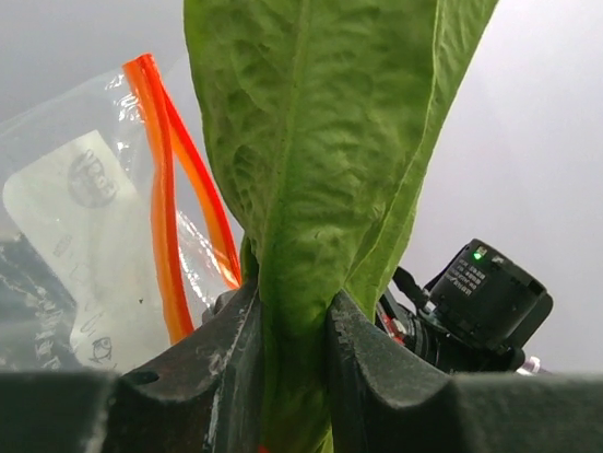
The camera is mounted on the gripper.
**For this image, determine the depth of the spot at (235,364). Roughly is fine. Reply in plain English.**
Depth: 0.09 m.

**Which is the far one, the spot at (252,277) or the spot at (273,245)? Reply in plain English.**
The spot at (252,277) is further away.

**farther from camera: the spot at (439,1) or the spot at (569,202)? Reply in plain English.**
The spot at (569,202) is the more distant one.

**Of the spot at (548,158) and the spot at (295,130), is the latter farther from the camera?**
No.

